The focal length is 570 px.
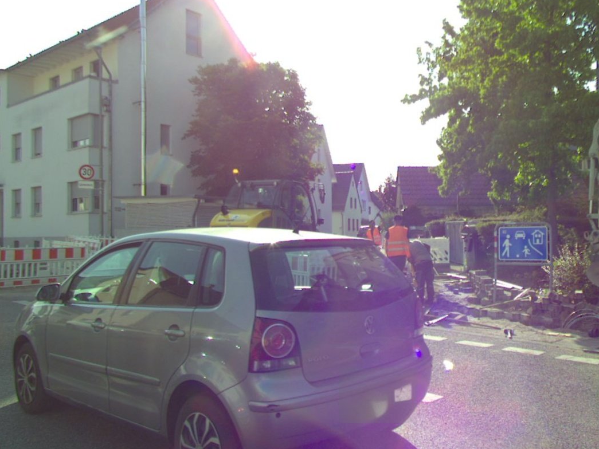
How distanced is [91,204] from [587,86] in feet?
66.6

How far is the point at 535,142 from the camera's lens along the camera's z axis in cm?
1285

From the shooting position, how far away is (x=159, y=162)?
2745cm

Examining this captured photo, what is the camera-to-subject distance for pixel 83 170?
25479mm

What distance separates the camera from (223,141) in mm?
24651

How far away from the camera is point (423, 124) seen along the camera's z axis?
14181mm

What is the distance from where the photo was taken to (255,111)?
2606 centimetres

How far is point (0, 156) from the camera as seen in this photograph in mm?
32164

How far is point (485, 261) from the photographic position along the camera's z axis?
609 inches

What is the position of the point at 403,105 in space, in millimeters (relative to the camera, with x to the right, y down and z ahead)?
(3146, -3467, 16830)

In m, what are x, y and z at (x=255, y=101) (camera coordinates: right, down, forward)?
(-1.90, -5.40, 26.16)

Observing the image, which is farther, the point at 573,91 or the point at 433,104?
the point at 433,104

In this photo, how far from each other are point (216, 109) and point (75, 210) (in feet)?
24.9

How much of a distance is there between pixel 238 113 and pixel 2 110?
14052mm

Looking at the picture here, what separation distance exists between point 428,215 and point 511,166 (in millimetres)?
15429

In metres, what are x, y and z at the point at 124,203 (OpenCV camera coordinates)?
(-6.56, -0.77, 22.78)

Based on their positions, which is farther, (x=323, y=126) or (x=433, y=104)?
(x=323, y=126)

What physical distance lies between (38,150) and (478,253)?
22.5 metres

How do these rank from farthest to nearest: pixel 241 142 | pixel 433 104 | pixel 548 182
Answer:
pixel 241 142, pixel 433 104, pixel 548 182

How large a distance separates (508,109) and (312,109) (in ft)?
50.1

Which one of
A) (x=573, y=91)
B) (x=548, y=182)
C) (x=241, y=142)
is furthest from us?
(x=241, y=142)

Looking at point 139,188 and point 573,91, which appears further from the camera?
point 139,188

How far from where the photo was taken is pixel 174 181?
27980 millimetres
